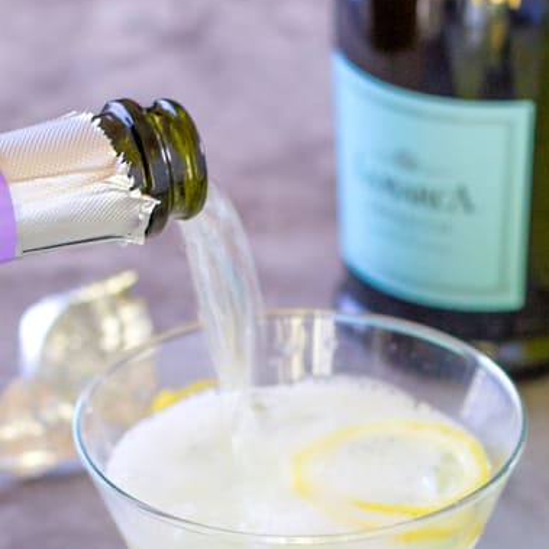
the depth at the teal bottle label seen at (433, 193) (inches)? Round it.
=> The z-distance from the camera to the teal bottle label seen at (433, 193) is 33 inches.
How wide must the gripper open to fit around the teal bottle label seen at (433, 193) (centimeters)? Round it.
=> A gripper closing on the teal bottle label seen at (433, 193) needs an opening of about 6 centimeters.
